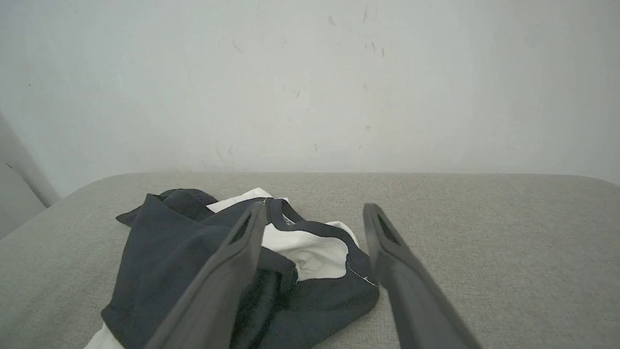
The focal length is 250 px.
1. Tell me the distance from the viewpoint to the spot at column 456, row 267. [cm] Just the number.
25.6
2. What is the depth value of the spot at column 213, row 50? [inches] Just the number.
21.5
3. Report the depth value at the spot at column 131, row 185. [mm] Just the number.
520
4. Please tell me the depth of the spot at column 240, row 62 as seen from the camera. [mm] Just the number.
548
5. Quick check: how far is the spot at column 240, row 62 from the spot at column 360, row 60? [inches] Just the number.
10.0
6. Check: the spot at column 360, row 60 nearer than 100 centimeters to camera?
Yes.
